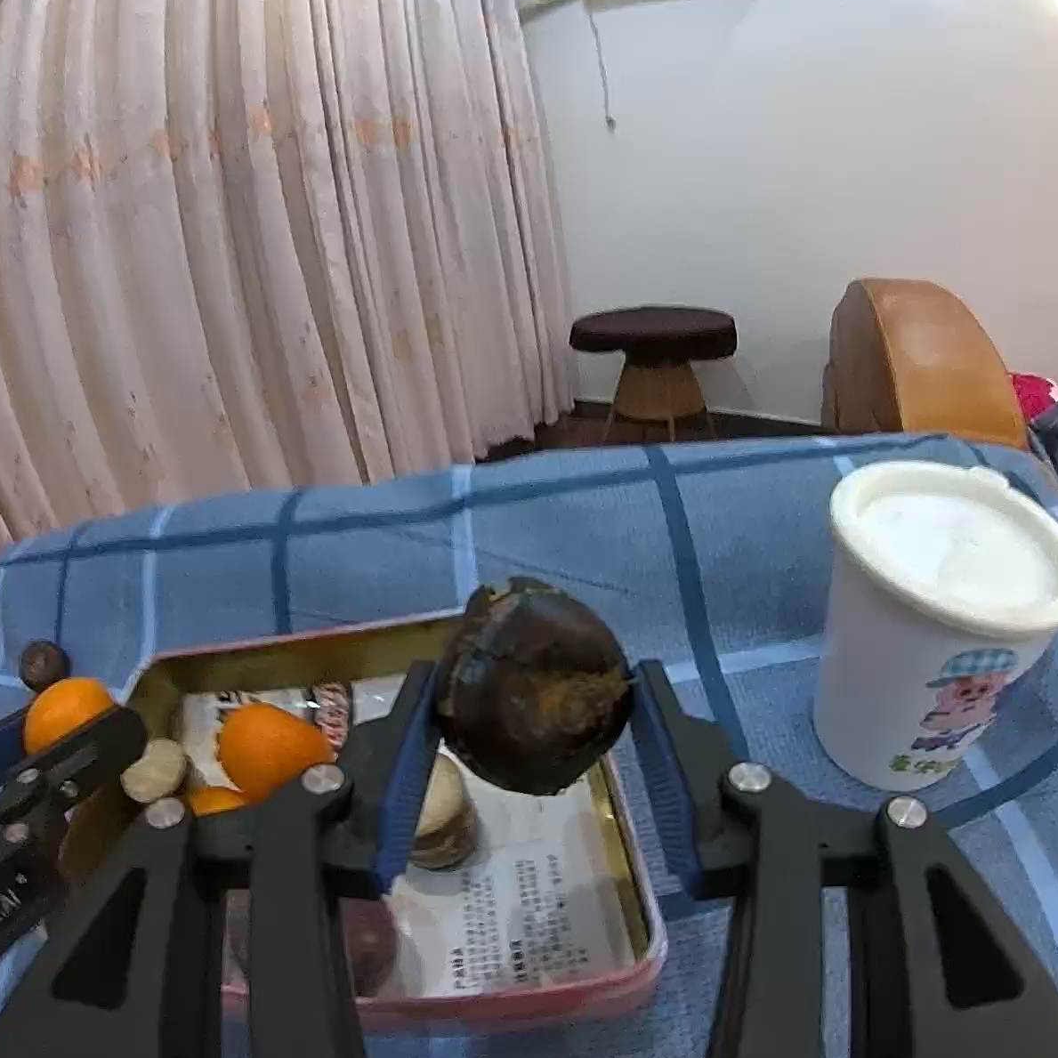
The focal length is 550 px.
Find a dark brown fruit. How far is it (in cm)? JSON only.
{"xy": [535, 686], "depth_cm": 9.9}
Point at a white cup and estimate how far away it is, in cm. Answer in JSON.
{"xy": [940, 633], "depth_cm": 11.4}
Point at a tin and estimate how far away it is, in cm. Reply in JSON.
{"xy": [637, 971], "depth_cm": 9.1}
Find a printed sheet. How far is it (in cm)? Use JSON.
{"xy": [521, 900], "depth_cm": 14.8}
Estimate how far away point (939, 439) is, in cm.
26.6
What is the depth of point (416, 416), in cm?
169.6
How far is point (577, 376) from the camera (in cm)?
251.1
